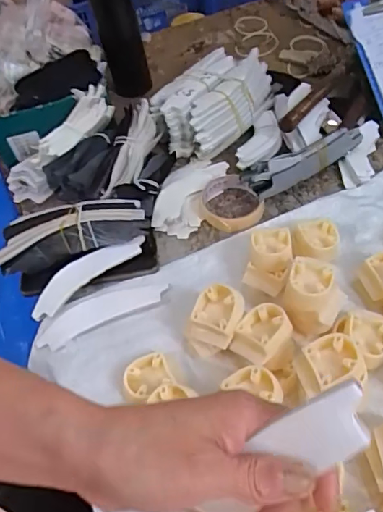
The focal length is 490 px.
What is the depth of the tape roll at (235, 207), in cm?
66.4
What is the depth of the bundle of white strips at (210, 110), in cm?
76.3
